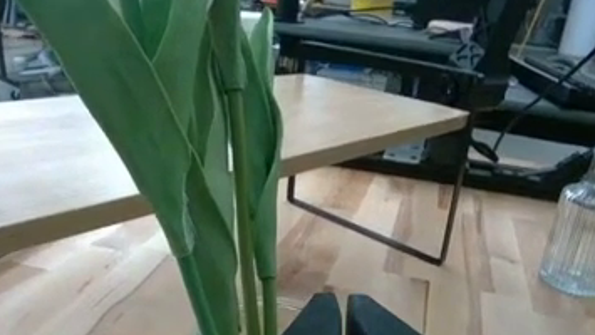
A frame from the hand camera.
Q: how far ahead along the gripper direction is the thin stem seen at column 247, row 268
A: 5.1 centimeters
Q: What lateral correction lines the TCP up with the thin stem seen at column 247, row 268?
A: left 2.4 centimeters
